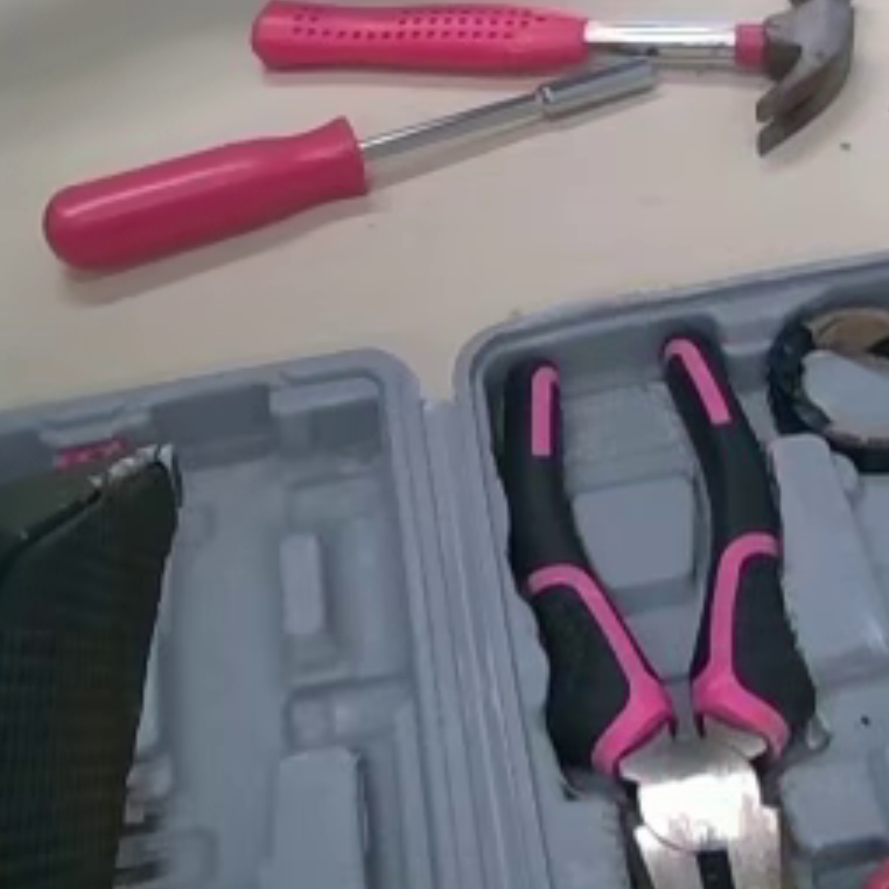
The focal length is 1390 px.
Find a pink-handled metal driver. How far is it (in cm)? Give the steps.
Position in the image: (148, 211)
Edge pixels: (46, 239), (655, 79)
Span in the image = sqrt((655 - 46)**2 + (239 - 79)**2) = 630 px
Actual span ~ 17.5 cm
Distance from the camera = focal length * actual span / span in the image = 1390 * 17.5 / 630 = 38.6 cm
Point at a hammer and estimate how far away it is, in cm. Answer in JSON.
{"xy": [803, 50], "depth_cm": 38.1}
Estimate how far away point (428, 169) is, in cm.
38.7
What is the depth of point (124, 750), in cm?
8.8
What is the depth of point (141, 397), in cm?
31.7
